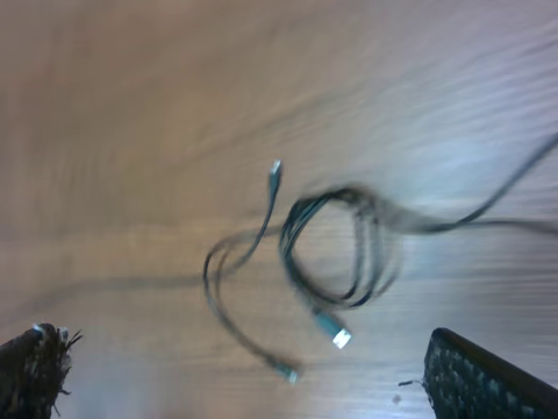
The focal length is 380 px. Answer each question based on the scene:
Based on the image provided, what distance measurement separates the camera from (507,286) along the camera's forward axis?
335mm

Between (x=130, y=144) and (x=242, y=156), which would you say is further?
(x=130, y=144)

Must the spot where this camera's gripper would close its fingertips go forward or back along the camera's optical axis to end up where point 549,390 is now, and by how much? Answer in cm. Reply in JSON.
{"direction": "back", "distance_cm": 2.7}

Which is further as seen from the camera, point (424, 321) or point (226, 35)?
point (226, 35)

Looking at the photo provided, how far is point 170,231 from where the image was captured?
0.515 metres

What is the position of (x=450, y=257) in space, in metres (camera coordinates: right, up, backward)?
(0.155, -0.044, -0.354)

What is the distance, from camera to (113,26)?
55.7 cm

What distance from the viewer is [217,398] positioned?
1.593 feet

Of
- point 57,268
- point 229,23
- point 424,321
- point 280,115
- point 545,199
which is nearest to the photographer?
point 545,199

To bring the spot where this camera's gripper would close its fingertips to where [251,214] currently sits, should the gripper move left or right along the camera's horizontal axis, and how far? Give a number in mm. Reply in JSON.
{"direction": "left", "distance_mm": 26}

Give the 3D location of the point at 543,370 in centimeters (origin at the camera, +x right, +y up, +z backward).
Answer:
(21.7, -13.2, -32.5)

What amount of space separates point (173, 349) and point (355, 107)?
1.302ft

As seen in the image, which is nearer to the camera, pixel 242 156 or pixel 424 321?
pixel 424 321

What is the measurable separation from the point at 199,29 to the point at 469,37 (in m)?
0.314

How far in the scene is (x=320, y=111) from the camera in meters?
0.407

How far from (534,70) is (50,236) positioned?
726 mm

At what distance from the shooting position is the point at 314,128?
411 millimetres

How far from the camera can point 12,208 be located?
0.718 meters

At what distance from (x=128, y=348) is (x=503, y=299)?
50.1 centimetres

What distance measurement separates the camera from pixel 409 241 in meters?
0.370

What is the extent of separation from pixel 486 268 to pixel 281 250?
20.1 cm

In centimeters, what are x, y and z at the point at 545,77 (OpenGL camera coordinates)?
(21.4, 10.6, -31.7)

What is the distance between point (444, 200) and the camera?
355 millimetres

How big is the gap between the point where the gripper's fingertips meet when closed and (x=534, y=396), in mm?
57

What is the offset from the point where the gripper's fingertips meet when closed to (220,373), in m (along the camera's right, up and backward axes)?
(-0.069, -0.177, -0.389)

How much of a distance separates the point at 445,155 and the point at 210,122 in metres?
0.274

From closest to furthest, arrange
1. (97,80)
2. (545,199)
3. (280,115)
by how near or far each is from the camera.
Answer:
(545,199), (280,115), (97,80)
